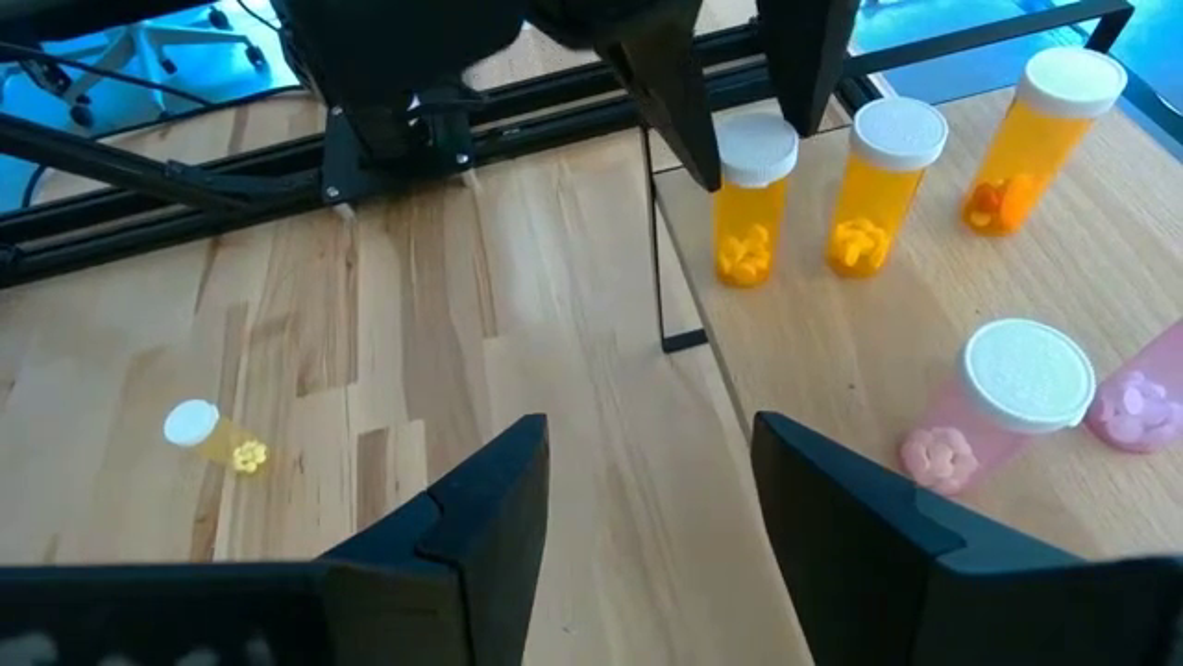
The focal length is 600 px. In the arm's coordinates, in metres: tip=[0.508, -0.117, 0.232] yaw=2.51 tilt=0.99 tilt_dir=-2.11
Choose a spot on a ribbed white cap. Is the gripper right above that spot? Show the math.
Ribbed white cap: pixel (758, 137)
Spot straight below the gripper: (687, 642)
Offset right in the picture ≈ 0.035 m
Offset up in the picture ≈ 0.108 m
Picture right, in the arm's axes = (cos(yaw), sin(yaw)) = (cos(2.51), sin(2.51)) = (-0.807, 0.590)
Picture up, in the arm's axes = (-sin(yaw), cos(yaw)) = (-0.590, -0.807)
Move = offset right × picture right + offset up × picture up = 0.035 × (-0.807, 0.590) + 0.108 × (-0.590, -0.807) = (-0.092, -0.067) m
New position = tip + move = (0.508, -0.117) + (-0.092, -0.067) = (0.416, -0.184) m
Length of the move = √((-0.092)² + (-0.067)²) = 0.114 m
Lined up (within 0.02 m)? 0.114 ≥ 0.02, so no
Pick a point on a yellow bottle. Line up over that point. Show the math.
Yellow bottle: pixel (1069, 89)
Spot straight below the gripper: (687, 642)
Offset right in the picture ≈ 0.129 m
Offset up in the picture ≈ 0.118 m
Picture right, in the arm's axes = (cos(yaw), sin(yaw)) = (cos(2.51), sin(2.51)) = (-0.807, 0.590)
Picture up, in the arm's axes = (-sin(yaw), cos(yaw)) = (-0.590, -0.807)
Move = offset right × picture right + offset up × picture up = 0.129 × (-0.807, 0.590) + 0.118 × (-0.590, -0.807) = (-0.174, -0.019) m
New position = tip + move = (0.508, -0.117) + (-0.174, -0.019) = (0.334, -0.136) m
Length of the move = √((-0.174)² + (-0.019)²) = 0.175 m
Lined up to begin with (within 0.02 m)? 0.175 ≥ 0.02, so no
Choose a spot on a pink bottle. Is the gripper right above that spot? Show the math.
Pink bottle: pixel (1017, 396)
Spot straight below the gripper: (687, 642)
Offset right in the picture ≈ 0.077 m
Offset up in the picture ≈ 0.017 m
Picture right, in the arm's axes = (cos(yaw), sin(yaw)) = (cos(2.51), sin(2.51)) = (-0.807, 0.590)
Picture up, in the arm's axes = (-sin(yaw), cos(yaw)) = (-0.590, -0.807)
Move = offset right × picture right + offset up × picture up = 0.077 × (-0.807, 0.590) + 0.017 × (-0.590, -0.807) = (-0.072, 0.032) m
New position = tip + move = (0.508, -0.117) + (-0.072, 0.032) = (0.436, -0.085) m
Length of the move = √((-0.072)² + 0.032²) = 0.079 m
Lined up (within 0.02 m)? 0.079 ≥ 0.02, so no
